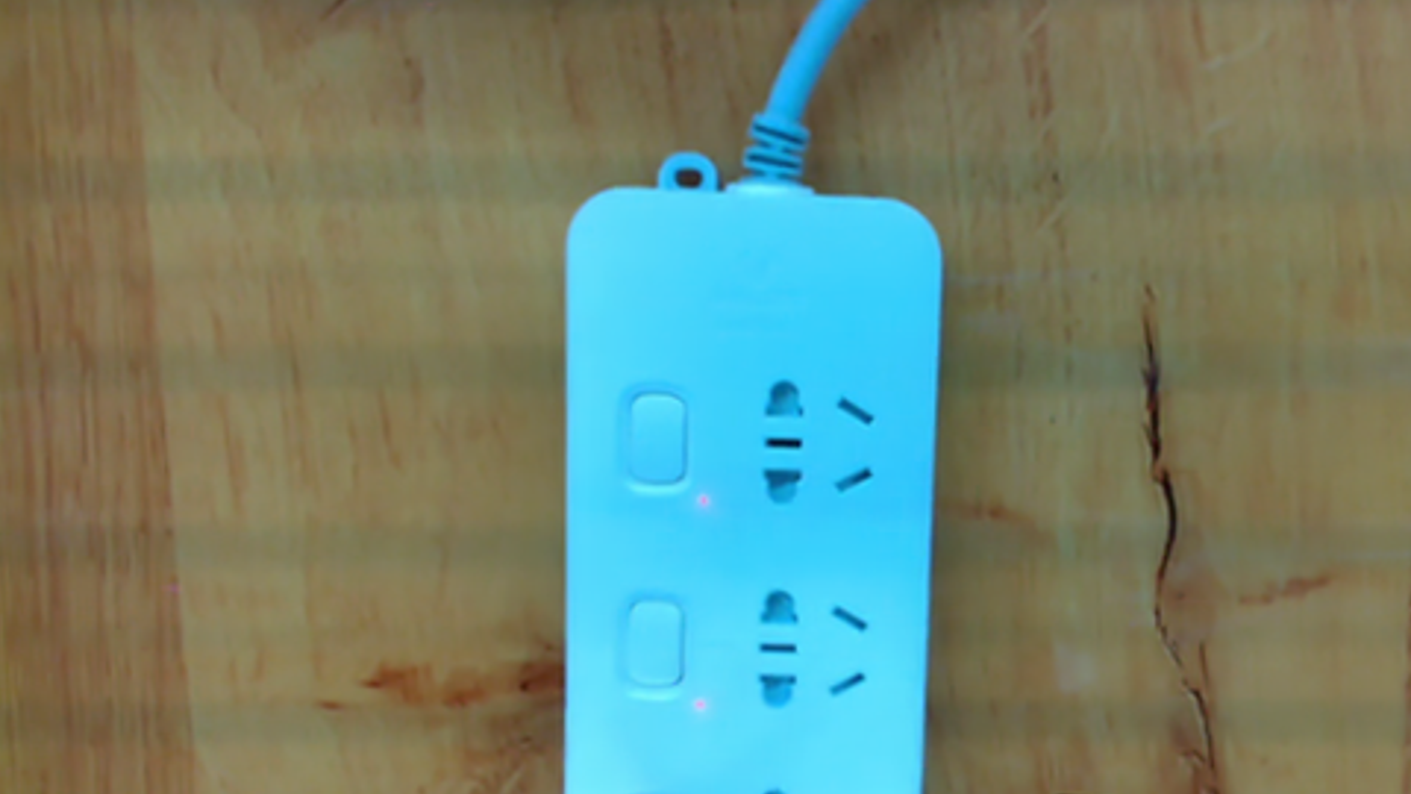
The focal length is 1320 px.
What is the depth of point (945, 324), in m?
0.288
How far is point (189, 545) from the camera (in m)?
0.296
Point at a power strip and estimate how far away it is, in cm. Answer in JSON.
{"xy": [756, 286], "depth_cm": 25.9}
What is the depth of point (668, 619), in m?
0.269
